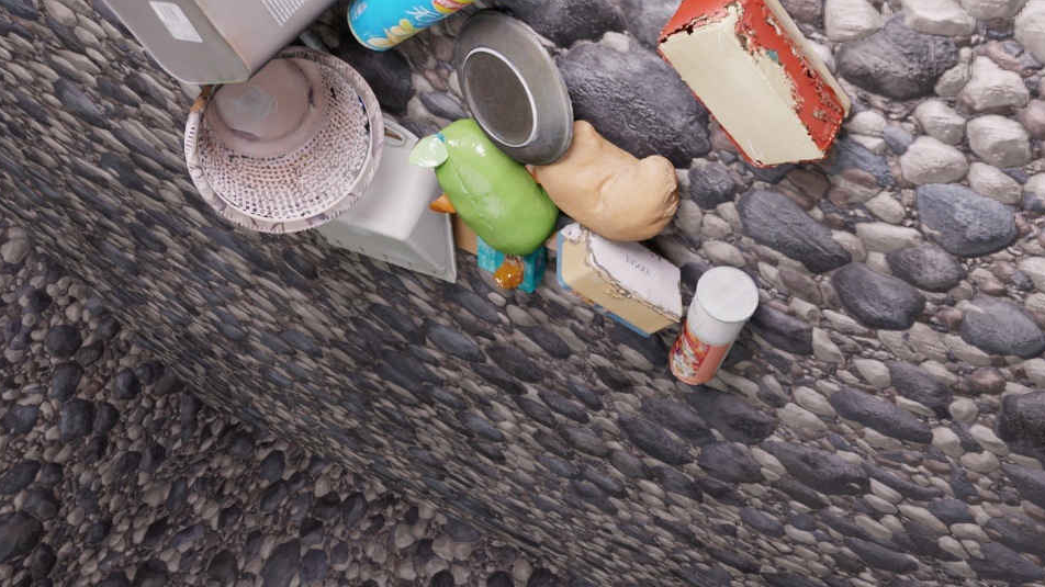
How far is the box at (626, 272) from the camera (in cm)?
120.2
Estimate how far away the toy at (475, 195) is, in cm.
123.8
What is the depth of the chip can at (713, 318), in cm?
125.3
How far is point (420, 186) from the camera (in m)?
1.388
